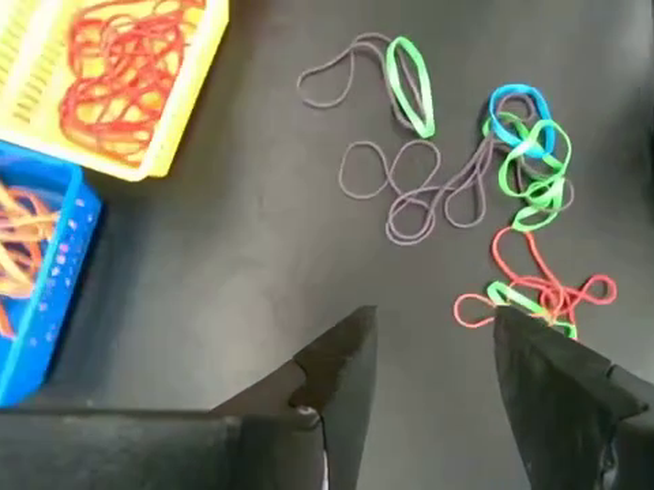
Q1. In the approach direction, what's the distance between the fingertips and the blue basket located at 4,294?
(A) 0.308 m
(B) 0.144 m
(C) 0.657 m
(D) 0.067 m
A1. (B) 0.144 m

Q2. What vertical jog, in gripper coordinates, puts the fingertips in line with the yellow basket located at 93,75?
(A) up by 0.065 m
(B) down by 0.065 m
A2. (A) up by 0.065 m

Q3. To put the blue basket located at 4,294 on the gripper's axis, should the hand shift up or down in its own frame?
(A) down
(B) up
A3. (A) down

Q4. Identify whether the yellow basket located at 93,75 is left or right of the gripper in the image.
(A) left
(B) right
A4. (A) left

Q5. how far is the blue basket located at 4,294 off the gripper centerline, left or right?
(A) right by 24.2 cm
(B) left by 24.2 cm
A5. (B) left by 24.2 cm

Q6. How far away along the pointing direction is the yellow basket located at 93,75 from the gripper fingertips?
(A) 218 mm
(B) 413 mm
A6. (A) 218 mm

